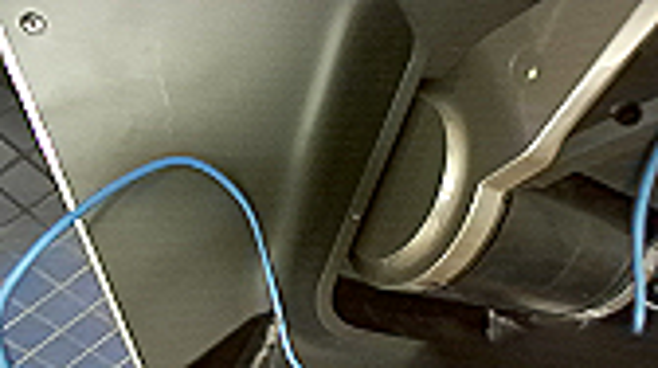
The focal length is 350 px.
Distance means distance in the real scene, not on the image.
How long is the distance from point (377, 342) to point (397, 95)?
164 millimetres

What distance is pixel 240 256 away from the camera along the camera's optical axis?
21.6cm

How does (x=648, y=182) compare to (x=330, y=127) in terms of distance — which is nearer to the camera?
(x=648, y=182)

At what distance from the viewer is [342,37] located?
8.48 inches

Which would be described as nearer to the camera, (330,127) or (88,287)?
(330,127)

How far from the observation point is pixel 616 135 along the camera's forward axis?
132mm

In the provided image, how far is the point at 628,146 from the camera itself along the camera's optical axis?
0.134m

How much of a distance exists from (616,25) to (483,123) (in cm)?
5.8

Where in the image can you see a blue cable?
[201, 166]

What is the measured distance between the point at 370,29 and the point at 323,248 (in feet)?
0.445

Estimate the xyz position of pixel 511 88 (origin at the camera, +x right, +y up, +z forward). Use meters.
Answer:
(0.084, 0.047, 0.156)

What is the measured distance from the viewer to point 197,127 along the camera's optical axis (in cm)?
19.6

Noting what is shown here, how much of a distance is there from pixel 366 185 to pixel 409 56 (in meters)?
0.075

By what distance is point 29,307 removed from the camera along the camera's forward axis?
0.480m

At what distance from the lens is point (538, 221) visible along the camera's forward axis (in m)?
0.175

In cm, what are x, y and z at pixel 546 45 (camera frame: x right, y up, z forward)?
(9.7, 6.5, 15.2)

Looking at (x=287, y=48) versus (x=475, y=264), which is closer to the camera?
(x=475, y=264)

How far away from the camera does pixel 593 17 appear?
14.2 centimetres
